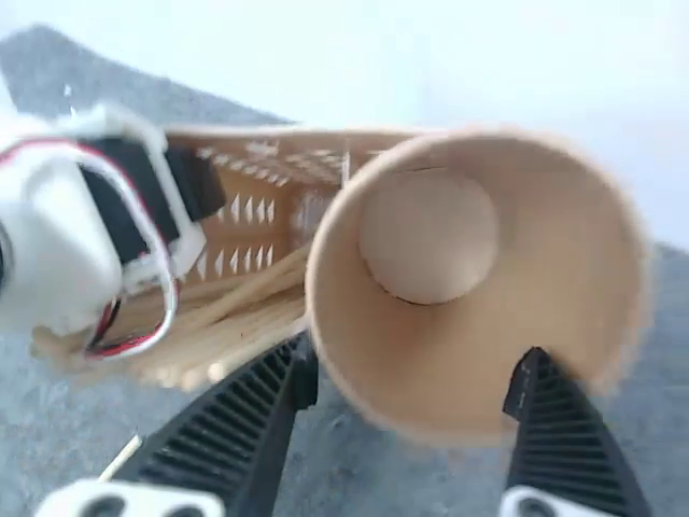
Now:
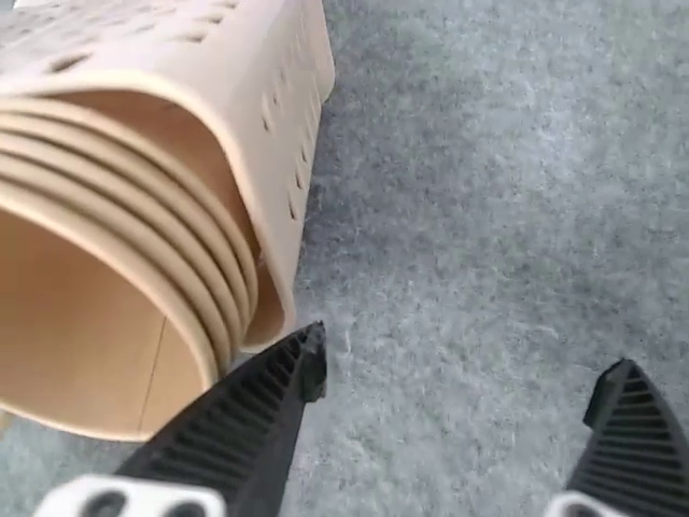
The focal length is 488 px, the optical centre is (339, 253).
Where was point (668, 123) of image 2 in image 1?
out of view
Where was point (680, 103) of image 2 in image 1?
out of view
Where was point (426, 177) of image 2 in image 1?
hidden
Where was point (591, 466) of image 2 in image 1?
on the gripper
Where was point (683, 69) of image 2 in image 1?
out of view
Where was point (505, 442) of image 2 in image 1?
out of view
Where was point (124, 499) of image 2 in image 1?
on the gripper
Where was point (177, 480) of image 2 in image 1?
on the gripper
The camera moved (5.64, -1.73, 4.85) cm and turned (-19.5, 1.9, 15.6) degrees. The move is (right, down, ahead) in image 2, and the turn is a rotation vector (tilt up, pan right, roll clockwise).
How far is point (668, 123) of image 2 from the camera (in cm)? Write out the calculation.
Match in image 1: out of view, so can't triangulate
Depth ≈ 22.0 cm
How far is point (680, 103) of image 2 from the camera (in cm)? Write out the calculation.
Match in image 1: out of view, so can't triangulate
Depth ≈ 22.0 cm
